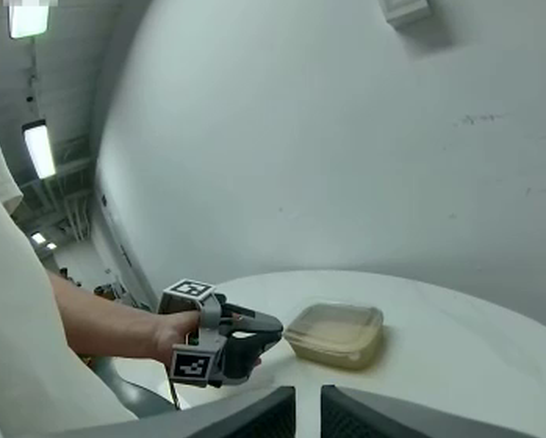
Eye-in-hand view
In this image, is the point at 276,190 over 40 cm away from the camera?
1: Yes
2: No
1

How far apart, point to point, are the point at 183,124 and the point at 221,360?
1: 190.7 cm
2: 357.0 cm
3: 101.8 cm
3

Find the depth of the point at 269,355.
1: 67.5 cm
2: 38.7 cm
3: 117.7 cm
2

